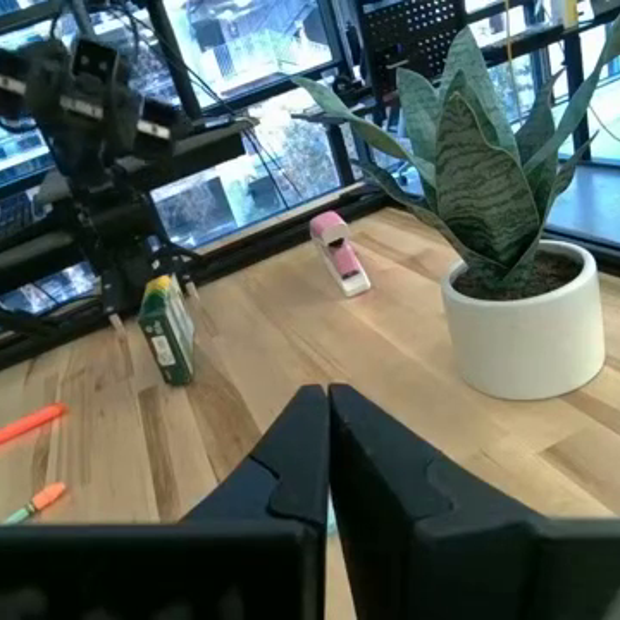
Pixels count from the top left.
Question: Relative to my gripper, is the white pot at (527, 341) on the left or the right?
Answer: right

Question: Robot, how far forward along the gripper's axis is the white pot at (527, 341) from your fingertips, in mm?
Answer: 219

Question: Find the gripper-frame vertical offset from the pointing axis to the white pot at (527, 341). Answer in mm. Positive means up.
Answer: -81

